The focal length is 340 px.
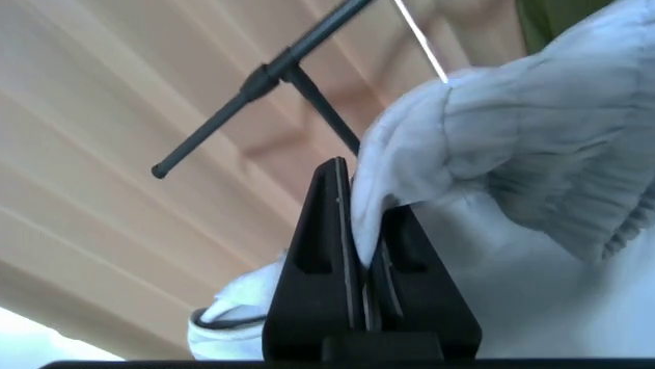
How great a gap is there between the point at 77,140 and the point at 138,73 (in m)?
0.251

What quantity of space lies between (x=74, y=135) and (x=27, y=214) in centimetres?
29.0

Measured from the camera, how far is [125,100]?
26.43 inches

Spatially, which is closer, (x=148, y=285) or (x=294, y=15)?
(x=294, y=15)

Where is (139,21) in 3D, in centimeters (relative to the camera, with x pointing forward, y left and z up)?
(55.2, 30.9, 26.7)

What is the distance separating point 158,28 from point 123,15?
5.3 centimetres

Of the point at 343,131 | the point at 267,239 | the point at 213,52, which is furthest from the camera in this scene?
the point at 267,239

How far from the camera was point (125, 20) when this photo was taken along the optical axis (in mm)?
546

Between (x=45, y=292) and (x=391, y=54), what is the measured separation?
42.11 inches

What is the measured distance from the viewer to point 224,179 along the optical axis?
80.4 cm

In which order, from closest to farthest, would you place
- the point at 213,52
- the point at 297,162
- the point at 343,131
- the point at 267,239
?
the point at 343,131 → the point at 213,52 → the point at 297,162 → the point at 267,239

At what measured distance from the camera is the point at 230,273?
101.3 centimetres

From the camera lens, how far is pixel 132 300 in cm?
105.9

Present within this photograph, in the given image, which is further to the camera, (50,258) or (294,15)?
(50,258)

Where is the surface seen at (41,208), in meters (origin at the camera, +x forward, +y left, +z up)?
(0.839, 0.717, -0.060)

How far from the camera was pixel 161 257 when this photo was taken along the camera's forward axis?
3.161 feet

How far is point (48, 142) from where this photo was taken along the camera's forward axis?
0.735 metres

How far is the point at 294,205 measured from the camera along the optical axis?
0.811 m

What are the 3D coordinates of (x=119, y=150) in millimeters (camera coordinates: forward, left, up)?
(741, 458, 76)

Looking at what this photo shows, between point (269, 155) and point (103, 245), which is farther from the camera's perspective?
point (103, 245)

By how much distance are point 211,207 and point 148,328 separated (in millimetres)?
623

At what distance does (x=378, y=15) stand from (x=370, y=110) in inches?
7.53

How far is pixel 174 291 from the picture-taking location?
1.064m
